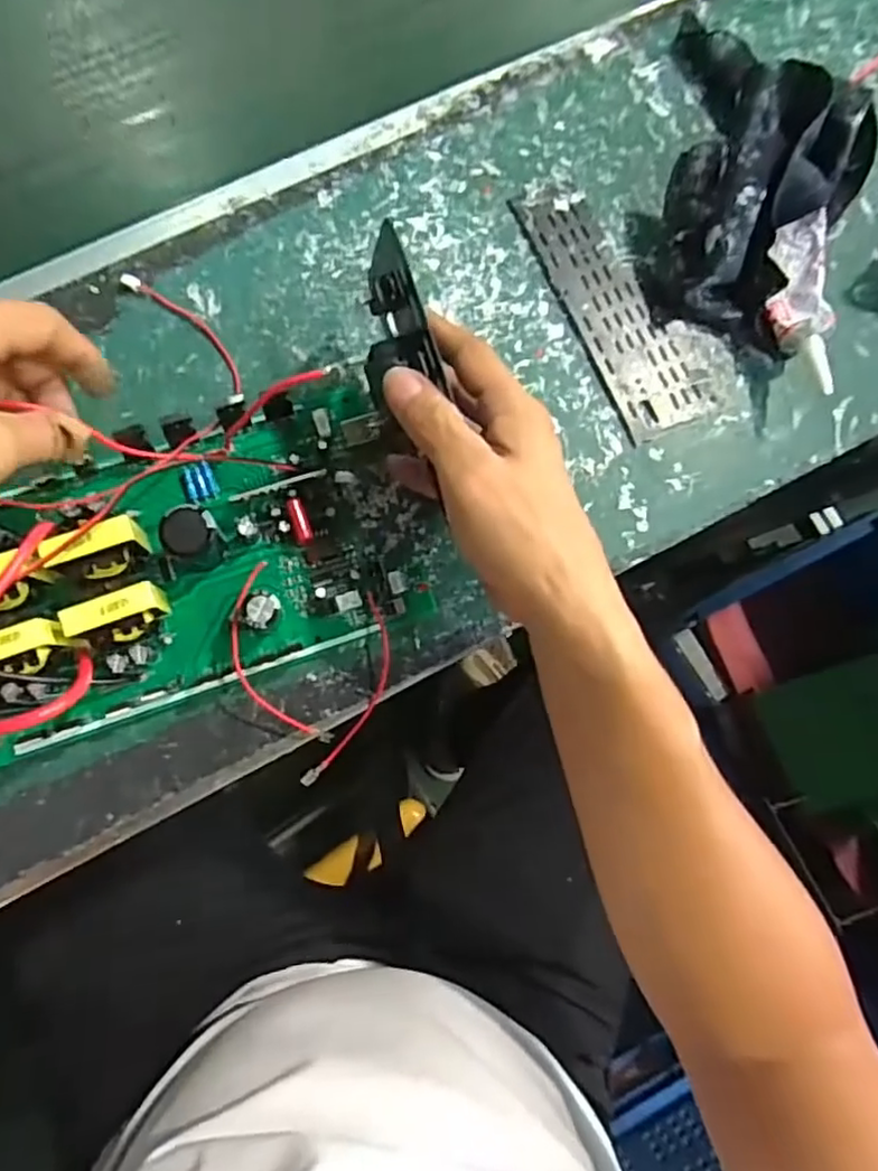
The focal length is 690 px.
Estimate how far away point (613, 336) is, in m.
0.381
